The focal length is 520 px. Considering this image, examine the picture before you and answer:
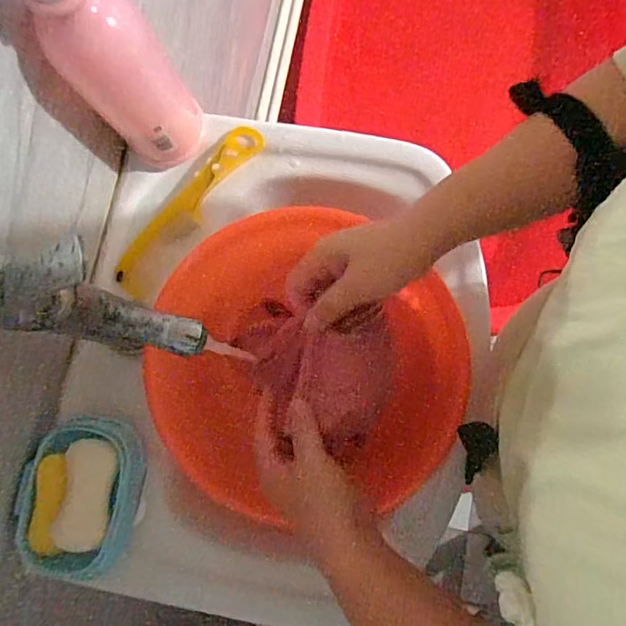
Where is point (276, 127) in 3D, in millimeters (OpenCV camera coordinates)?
(-37, -192, 541)

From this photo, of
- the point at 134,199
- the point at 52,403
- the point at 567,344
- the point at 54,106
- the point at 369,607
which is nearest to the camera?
the point at 567,344

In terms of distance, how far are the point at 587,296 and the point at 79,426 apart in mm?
430

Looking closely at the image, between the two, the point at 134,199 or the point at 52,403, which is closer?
the point at 52,403

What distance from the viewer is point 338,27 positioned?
141.0 centimetres

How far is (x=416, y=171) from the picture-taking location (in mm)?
524

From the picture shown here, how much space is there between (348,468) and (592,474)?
0.22 metres

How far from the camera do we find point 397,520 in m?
0.40

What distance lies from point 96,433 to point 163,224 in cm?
21.2

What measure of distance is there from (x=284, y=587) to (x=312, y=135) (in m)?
0.44

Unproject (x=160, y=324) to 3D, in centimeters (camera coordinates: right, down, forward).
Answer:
(-11.5, 0.8, 40.1)

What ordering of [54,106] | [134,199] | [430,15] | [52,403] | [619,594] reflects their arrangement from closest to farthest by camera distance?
[619,594], [54,106], [52,403], [134,199], [430,15]

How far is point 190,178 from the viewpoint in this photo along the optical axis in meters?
0.55

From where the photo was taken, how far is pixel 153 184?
1.784 feet

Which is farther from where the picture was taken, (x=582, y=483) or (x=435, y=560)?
(x=435, y=560)

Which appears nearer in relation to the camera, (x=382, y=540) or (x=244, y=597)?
(x=382, y=540)

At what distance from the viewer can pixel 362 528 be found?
0.39 meters

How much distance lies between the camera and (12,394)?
1.516 feet

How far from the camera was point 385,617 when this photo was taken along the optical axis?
0.35 metres

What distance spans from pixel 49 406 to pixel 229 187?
0.27m

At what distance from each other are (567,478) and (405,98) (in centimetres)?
154.2

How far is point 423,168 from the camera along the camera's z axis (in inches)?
20.57

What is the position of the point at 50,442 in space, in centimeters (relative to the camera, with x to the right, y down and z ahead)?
(-23.1, 11.3, 47.3)
